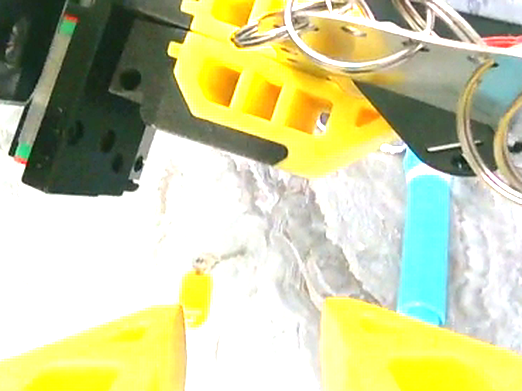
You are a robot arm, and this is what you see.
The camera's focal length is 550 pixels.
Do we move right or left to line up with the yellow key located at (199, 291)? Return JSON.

{"result": "left"}

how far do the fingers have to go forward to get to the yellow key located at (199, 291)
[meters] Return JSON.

{"result_m": 0.237}

